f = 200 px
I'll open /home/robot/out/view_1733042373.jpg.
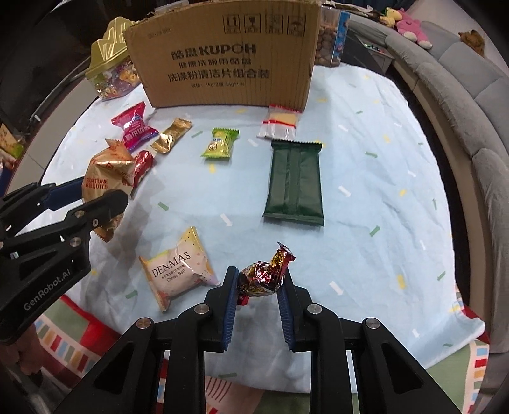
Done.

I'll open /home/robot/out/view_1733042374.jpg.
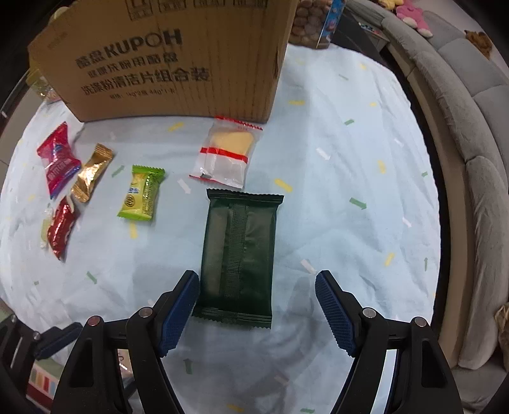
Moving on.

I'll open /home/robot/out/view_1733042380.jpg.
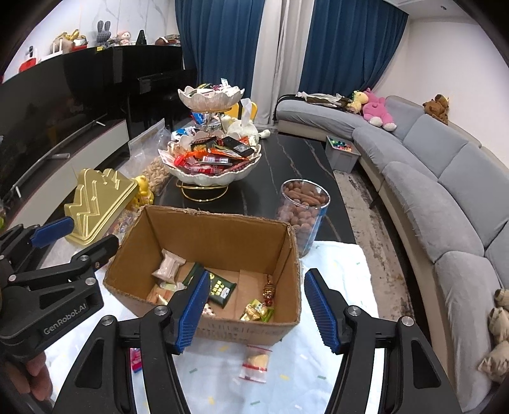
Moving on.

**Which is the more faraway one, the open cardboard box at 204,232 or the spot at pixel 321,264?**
spot at pixel 321,264

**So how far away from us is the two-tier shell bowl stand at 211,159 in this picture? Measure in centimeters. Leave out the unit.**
46.0

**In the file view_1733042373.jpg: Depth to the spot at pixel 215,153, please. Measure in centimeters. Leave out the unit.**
19.2

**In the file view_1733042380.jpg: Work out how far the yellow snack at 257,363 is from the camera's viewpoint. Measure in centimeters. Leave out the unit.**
24.7

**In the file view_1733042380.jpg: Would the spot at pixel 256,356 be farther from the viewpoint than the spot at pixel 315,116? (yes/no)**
No.

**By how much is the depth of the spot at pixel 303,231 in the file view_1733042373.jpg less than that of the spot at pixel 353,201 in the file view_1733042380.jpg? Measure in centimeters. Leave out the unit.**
112.9

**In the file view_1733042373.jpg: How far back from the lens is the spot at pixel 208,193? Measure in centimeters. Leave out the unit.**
18.3

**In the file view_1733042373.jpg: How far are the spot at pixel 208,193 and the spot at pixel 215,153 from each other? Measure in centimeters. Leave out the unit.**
4.3

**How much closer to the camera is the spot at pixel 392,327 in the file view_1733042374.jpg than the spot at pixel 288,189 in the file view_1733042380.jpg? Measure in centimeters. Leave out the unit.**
32.1

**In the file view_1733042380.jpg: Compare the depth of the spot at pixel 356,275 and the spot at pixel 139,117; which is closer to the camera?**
spot at pixel 356,275

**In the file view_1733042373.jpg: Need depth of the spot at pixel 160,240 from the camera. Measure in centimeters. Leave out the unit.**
16.7

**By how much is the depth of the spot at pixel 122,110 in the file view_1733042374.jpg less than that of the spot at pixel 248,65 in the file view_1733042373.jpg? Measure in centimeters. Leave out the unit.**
3.3

